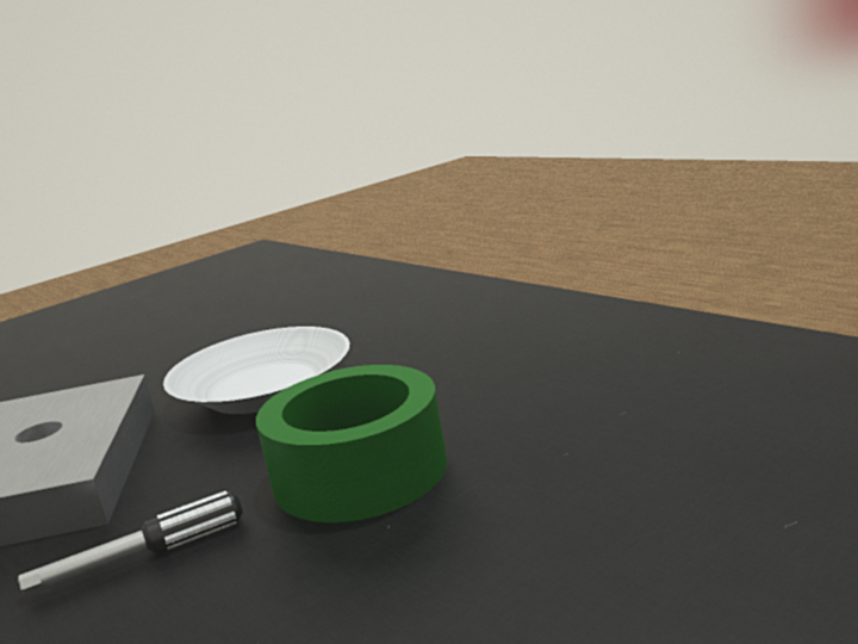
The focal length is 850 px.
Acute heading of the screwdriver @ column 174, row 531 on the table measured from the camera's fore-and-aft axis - 66°
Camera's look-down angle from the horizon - 19°
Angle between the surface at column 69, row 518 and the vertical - 0°
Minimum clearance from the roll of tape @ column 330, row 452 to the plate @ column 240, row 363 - 5 cm
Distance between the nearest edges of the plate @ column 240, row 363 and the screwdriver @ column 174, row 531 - 11 cm
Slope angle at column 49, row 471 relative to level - 0°
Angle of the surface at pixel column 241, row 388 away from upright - 90°
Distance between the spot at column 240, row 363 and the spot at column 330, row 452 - 28 cm
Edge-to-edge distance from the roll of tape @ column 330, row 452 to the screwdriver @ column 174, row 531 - 2 cm
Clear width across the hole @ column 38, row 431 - 3 cm
